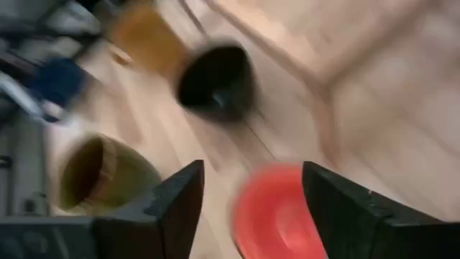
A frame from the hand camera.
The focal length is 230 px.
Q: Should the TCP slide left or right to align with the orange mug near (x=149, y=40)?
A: left
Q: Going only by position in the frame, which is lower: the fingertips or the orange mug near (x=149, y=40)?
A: the fingertips
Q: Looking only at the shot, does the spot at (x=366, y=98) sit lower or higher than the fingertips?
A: higher
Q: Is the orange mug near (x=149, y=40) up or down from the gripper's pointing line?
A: up
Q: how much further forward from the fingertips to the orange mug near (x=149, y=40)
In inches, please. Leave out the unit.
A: 13.8
